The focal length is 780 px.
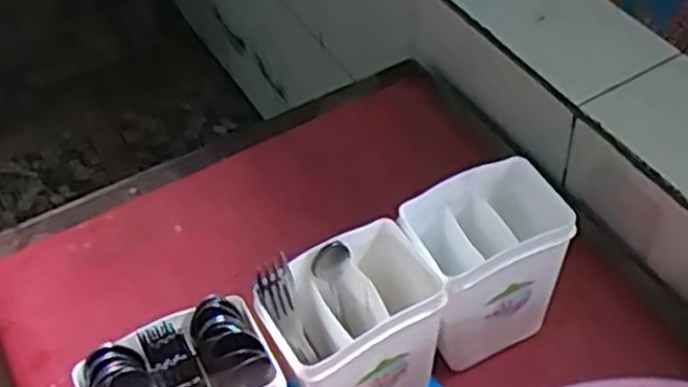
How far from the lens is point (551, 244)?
0.597 meters

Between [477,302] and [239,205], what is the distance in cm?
34.7

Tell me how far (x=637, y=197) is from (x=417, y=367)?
0.299m

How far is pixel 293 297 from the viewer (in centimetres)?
60.0

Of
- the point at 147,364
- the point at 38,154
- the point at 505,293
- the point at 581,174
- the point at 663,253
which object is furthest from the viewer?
the point at 38,154

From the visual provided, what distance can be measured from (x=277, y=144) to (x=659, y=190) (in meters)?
0.428

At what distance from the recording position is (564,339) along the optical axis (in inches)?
28.23

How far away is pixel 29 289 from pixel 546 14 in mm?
624

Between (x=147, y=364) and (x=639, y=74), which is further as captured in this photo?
(x=639, y=74)

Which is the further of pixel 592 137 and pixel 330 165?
pixel 330 165

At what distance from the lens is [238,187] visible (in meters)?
0.885

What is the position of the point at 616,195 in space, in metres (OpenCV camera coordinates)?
(0.282, 0.002, 0.787)

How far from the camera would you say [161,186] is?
870 mm

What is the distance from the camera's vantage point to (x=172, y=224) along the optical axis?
33.15 inches

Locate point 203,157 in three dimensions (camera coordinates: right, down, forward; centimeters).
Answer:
(-15.8, -4.1, 90.4)

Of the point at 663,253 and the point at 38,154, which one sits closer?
the point at 663,253

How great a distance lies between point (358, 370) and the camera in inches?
22.20

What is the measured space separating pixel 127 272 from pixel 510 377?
0.398 meters

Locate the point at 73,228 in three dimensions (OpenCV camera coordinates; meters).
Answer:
(-0.277, 0.036, 0.835)

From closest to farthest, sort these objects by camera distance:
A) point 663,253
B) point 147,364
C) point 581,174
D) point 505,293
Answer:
point 147,364
point 505,293
point 663,253
point 581,174

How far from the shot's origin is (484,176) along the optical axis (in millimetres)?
653

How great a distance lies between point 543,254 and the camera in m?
0.606

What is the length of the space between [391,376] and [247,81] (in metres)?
1.377
